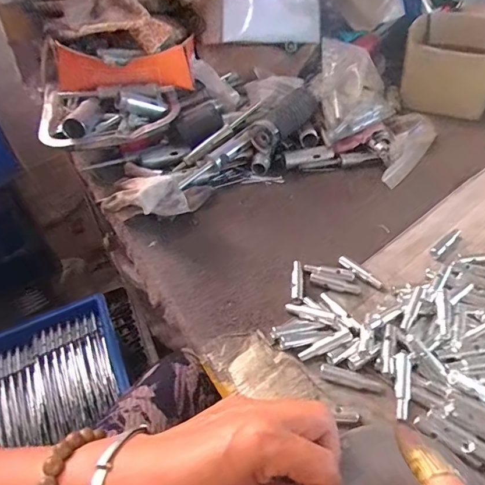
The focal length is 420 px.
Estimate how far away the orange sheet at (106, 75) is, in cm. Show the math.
Endpoints: (55, 66), (191, 64)
Actual span ≈ 18.9 cm
Span in the image = √((191 - 55)² + (66 - 64)²) = 136 px
Distance from the camera = focal length · actual span / span in the image = 420 · 18.9 / 136 = 58.4 cm
